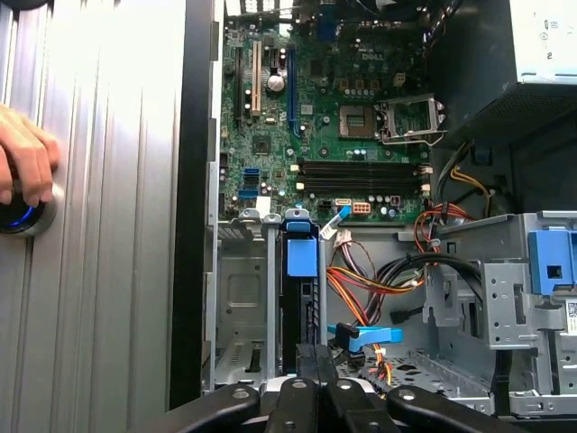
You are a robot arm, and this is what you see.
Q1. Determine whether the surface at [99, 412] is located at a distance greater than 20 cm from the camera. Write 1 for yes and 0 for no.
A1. 1

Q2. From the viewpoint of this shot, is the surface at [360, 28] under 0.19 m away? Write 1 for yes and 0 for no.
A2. 0

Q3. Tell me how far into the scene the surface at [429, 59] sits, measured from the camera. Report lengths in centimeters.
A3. 42.8 cm

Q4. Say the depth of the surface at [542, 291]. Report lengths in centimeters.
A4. 24.5 cm

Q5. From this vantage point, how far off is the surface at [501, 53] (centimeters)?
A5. 29.9 cm

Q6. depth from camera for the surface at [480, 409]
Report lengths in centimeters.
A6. 23.4 cm

